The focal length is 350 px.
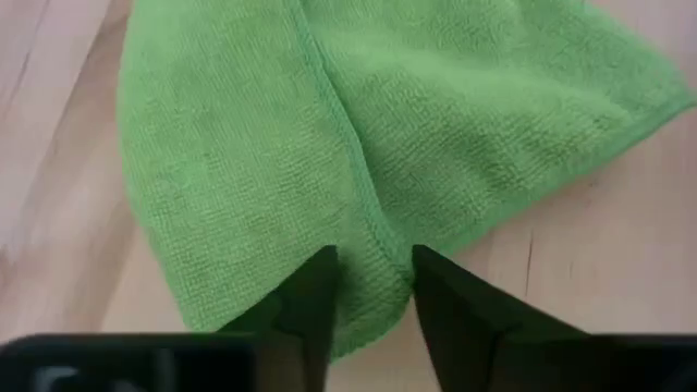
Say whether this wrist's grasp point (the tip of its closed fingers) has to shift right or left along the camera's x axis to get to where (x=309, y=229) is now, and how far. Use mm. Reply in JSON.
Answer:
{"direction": "left", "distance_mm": 23}

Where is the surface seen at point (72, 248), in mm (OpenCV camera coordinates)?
(-107, 20, 137)

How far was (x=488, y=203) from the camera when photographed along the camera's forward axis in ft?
0.385

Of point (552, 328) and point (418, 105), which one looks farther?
point (418, 105)

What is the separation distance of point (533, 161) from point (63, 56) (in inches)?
7.72

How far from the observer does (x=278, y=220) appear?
123 millimetres

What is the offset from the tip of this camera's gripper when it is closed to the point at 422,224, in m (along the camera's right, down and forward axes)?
(0.015, -0.010, 0.011)

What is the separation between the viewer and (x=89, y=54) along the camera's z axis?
0.154m

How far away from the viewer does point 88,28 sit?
156 mm

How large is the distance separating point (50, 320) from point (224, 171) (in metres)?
0.088

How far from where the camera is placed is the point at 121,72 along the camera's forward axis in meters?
0.138

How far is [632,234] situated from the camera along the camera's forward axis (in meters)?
0.129

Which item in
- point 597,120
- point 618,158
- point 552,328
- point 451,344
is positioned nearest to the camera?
point 552,328

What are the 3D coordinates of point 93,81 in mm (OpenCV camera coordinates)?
(-109, -51, 151)

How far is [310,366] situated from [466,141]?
85mm

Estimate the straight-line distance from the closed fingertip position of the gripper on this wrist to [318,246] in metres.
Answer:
0.021

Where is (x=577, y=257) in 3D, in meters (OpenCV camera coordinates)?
(0.085, 0.022, 0.128)

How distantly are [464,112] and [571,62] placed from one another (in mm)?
47

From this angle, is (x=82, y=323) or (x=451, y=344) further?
(x=82, y=323)

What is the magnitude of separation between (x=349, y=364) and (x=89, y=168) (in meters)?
0.129

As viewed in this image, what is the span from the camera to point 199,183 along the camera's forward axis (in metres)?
0.128

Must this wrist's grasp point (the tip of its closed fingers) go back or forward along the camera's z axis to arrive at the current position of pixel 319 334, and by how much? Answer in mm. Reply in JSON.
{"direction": "back", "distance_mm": 32}

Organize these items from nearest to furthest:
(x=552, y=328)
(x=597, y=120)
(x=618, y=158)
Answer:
(x=552, y=328), (x=597, y=120), (x=618, y=158)

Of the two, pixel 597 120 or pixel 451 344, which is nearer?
pixel 451 344

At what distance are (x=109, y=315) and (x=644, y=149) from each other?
0.214 m

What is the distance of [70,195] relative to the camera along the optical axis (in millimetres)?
141

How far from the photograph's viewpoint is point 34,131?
5.81 inches
